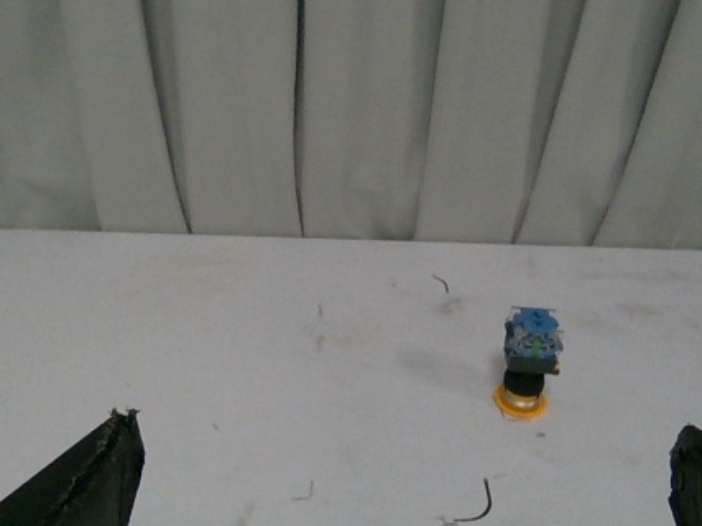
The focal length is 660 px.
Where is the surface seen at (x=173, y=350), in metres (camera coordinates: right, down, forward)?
(-0.148, 0.073, 0.541)

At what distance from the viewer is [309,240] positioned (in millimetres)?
714

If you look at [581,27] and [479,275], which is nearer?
[581,27]

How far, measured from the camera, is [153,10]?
0.58 meters

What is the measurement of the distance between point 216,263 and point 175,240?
7.0 centimetres

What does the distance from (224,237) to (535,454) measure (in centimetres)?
40.5

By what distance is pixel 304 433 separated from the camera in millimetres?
465

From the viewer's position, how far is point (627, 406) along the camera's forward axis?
0.50 m

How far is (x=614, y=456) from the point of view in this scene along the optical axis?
0.46 meters

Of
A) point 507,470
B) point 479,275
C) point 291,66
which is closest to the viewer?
point 507,470

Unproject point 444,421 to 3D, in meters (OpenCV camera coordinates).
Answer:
(0.069, 0.117, 0.481)

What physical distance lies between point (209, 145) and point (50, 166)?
0.17 m

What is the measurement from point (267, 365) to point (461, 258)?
10.26 inches

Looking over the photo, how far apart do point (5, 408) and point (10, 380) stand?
0.03 m

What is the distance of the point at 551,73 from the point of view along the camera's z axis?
61.1 cm

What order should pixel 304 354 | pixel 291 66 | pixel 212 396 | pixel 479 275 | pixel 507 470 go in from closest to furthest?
pixel 507 470, pixel 212 396, pixel 304 354, pixel 291 66, pixel 479 275

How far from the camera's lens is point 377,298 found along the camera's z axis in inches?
24.41

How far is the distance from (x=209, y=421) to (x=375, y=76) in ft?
1.12

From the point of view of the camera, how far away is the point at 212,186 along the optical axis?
0.68 metres

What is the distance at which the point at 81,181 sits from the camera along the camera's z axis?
682mm

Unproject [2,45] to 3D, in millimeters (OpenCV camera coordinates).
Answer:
(-318, -199, 593)

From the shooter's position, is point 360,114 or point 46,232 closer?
point 360,114

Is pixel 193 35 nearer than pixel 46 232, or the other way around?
pixel 193 35
